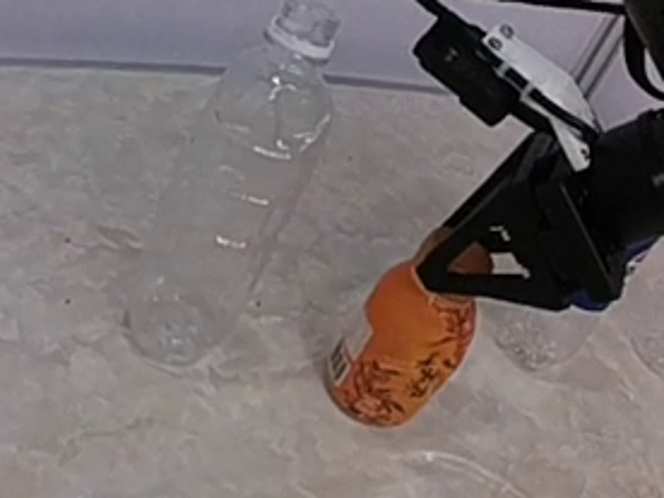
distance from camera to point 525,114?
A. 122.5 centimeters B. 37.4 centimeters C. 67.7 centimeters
B.
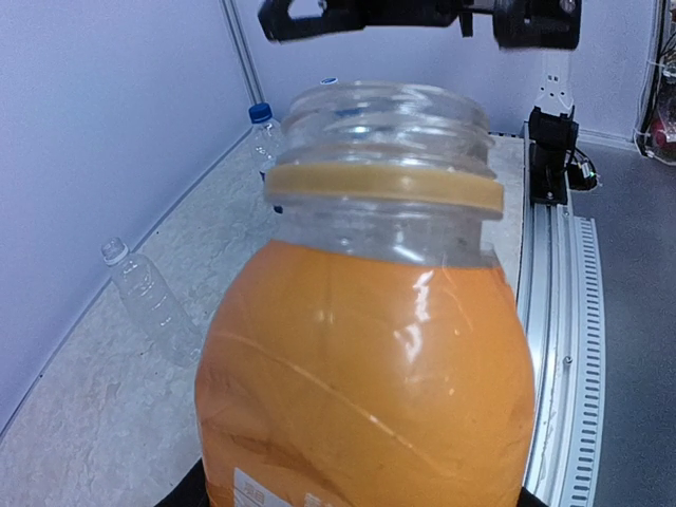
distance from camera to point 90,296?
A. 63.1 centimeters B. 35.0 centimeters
A.
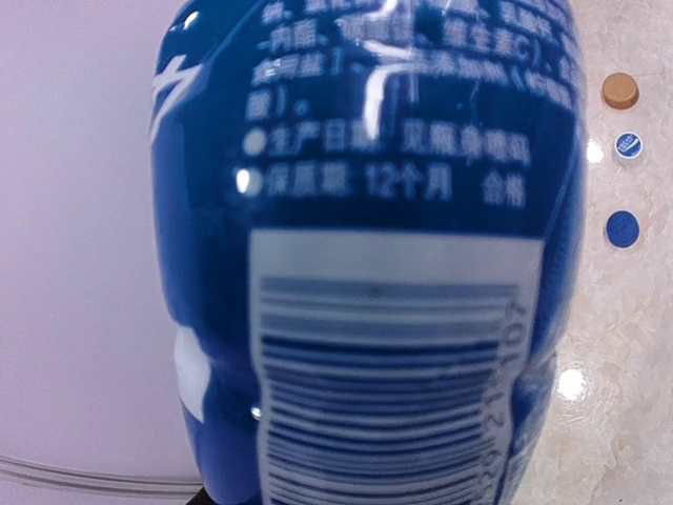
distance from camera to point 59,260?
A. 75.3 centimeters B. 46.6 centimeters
B.
